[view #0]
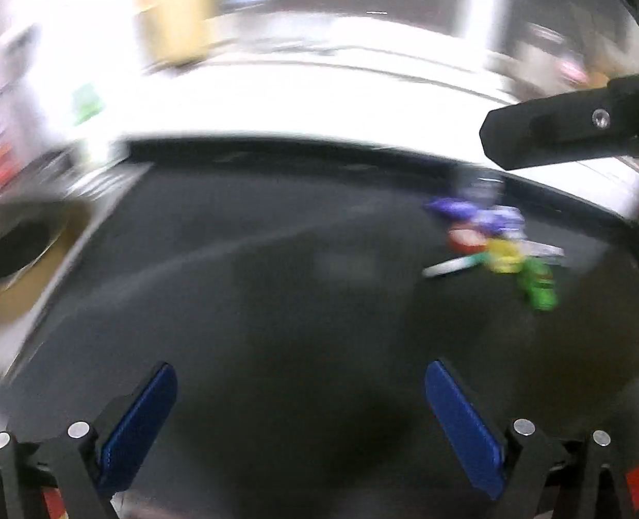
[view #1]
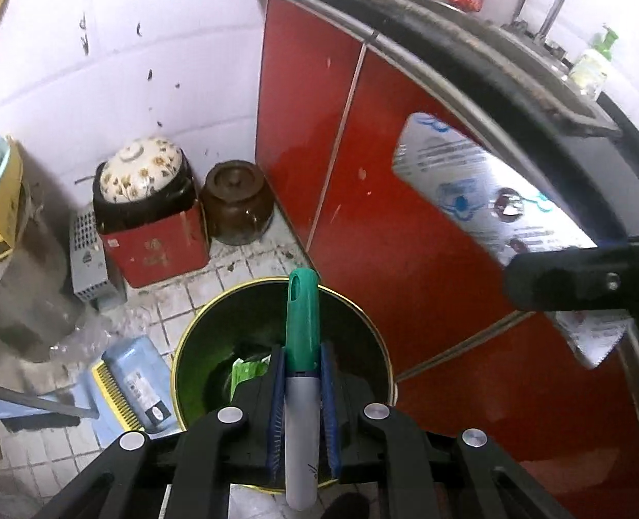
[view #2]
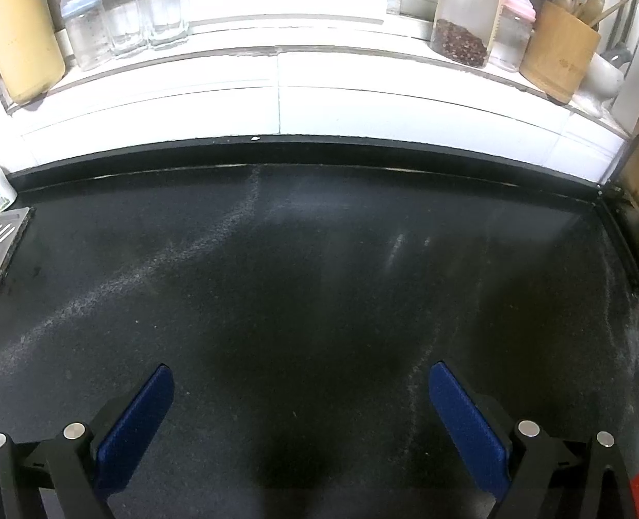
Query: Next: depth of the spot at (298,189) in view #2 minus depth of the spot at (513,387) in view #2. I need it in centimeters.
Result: 13.2 centimeters.
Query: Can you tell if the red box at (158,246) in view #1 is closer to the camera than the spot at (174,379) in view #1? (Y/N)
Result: N.
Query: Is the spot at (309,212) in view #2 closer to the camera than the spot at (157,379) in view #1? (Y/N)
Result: Y.
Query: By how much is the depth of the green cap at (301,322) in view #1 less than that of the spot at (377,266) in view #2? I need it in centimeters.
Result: 22.6 centimeters.
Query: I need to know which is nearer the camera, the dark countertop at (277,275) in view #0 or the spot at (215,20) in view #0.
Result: The dark countertop at (277,275) in view #0.
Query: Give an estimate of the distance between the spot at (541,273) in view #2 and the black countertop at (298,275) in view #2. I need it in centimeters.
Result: 32.8 centimeters.
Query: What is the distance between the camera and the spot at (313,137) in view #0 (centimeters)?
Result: 49.7 centimeters.
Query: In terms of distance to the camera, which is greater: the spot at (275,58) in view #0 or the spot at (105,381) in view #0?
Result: The spot at (275,58) in view #0.
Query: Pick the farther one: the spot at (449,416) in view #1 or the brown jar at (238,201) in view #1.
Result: The brown jar at (238,201) in view #1.
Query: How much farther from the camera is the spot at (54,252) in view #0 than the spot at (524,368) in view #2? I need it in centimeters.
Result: 10.0 centimeters.
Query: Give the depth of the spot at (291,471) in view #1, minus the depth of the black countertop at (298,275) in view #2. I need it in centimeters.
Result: -22.7 centimeters.
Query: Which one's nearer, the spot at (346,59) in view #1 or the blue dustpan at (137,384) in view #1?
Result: The spot at (346,59) in view #1.
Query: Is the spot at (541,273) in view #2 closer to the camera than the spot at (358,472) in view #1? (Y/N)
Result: N.
